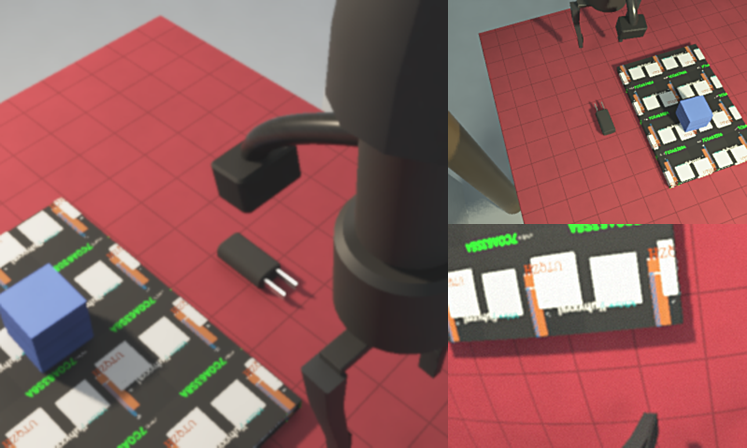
**What's the front-to-back distance from the point at (668, 244) to the point at (513, 328), relative to the camera?**
Approximately 3.9 centimetres.

**What distance separates the point at (584, 317) from the camera?**
Approximately 16.5 centimetres.

**Work out how far the point at (719, 343) is from the camera's viewpoint.**
Approximately 16.2 centimetres.

**In this picture, how far from the camera is the point at (499, 241)?**
Approximately 16.4 centimetres.

**Nearer to camera: the point at (591, 383), or the point at (728, 303)?**
The point at (728, 303).

**Between the point at (513, 328) and the point at (668, 244), how far is it?**
Approximately 10.1 centimetres.

